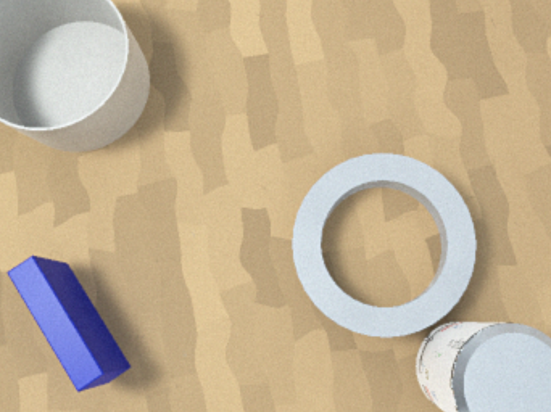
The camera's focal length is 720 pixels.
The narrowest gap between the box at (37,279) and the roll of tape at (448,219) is 114 mm.
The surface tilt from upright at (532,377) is 90°.
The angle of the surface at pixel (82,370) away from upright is 90°.
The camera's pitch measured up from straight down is 10°.
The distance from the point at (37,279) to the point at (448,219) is 236 mm.
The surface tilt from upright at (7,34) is 2°.
